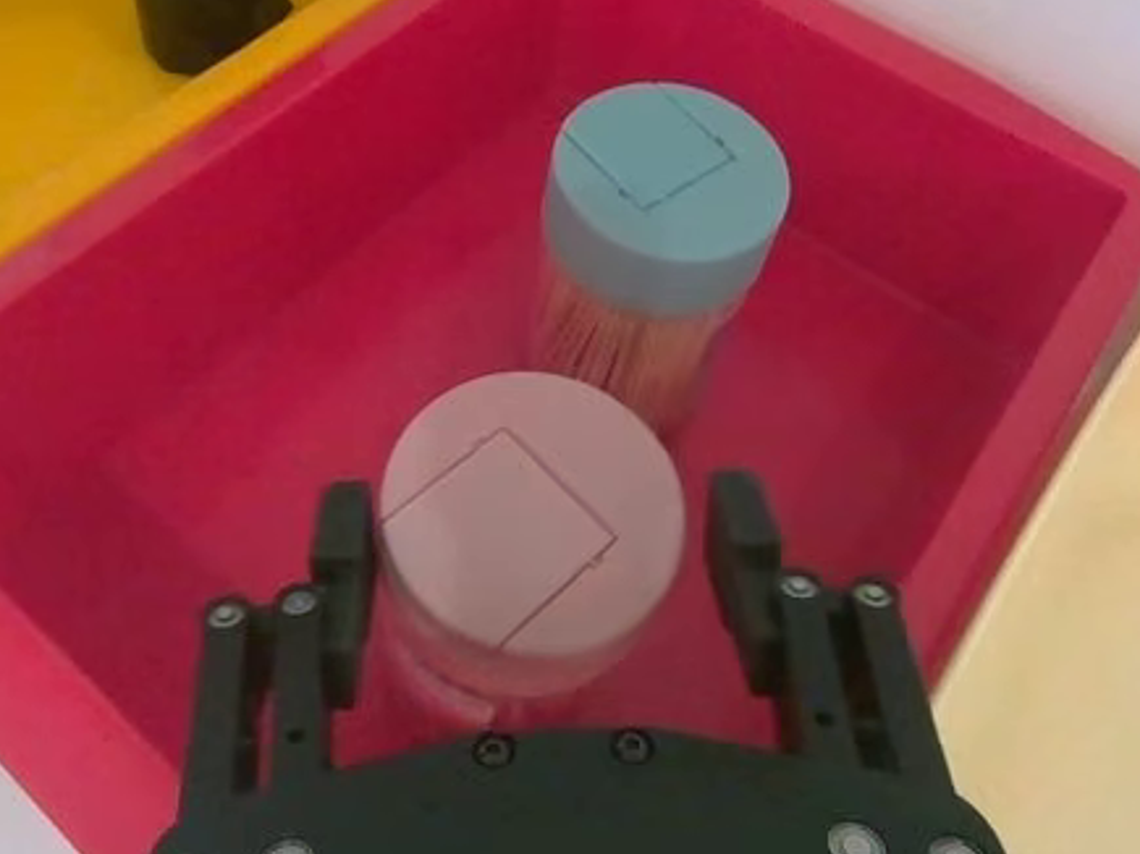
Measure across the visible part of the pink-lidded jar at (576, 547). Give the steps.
Physical size ≈ 4.8 cm
Edges: (384, 552), (683, 545)
Apparent size = √((683 - 384)² + (552 - 545)²) = 299 px
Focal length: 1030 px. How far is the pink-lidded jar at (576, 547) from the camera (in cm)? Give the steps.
Depth = focal length · physical size / apparent size = 1030 · 4.8 / 299 = 16.5 cm
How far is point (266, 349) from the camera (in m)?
0.268
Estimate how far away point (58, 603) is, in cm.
23.2
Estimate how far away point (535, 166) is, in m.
0.313
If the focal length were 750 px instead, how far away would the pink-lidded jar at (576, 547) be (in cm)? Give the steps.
Depth = focal length · physical size / apparent size = 750 · 4.8 / 299 = 12.0 cm
